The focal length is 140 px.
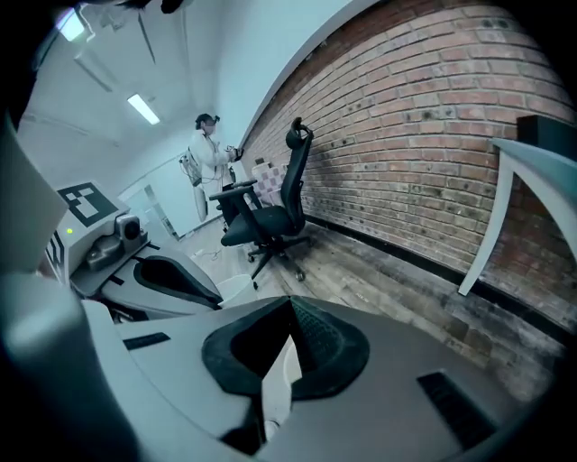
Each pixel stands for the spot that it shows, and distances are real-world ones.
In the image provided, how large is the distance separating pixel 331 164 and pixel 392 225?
61.9cm

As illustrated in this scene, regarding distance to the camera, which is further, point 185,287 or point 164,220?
point 164,220

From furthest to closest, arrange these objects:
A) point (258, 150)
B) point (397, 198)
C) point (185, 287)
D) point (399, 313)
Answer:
point (258, 150) > point (397, 198) > point (399, 313) > point (185, 287)

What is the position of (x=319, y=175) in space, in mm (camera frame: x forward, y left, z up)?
(1145, -273, 479)

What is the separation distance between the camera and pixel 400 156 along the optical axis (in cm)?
51.8

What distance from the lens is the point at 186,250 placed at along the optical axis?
2457 mm

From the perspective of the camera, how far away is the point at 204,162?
121.8 cm

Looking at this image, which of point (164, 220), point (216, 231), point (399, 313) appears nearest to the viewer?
point (399, 313)

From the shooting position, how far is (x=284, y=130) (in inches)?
47.71

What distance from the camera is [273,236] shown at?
2.982 feet

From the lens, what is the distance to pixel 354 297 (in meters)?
0.702

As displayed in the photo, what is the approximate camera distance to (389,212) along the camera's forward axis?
731 mm

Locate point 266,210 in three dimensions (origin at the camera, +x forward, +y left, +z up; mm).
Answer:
(1160, 193, 162)

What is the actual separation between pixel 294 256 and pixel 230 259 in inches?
33.04

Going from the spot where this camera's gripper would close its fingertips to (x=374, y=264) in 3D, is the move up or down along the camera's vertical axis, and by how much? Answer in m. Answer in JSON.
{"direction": "down", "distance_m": 0.191}

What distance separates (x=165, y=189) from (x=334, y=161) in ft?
14.222

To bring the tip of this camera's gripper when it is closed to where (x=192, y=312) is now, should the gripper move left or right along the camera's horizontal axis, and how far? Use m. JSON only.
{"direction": "left", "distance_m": 0.069}

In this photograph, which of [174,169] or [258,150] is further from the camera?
[174,169]

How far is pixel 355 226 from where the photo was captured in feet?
3.490

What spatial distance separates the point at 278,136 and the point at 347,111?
0.956 metres

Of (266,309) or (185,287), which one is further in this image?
(185,287)

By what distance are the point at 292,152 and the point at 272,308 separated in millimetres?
1150

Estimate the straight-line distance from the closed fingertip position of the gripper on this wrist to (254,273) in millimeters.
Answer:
1009

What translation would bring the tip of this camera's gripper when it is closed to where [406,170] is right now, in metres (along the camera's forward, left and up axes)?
(0.423, -0.599, 0.353)

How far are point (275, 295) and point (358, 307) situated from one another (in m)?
0.548

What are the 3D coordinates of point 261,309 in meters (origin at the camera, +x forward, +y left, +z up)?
(0.083, 0.018, -0.054)

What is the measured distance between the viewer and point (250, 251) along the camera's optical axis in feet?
5.157
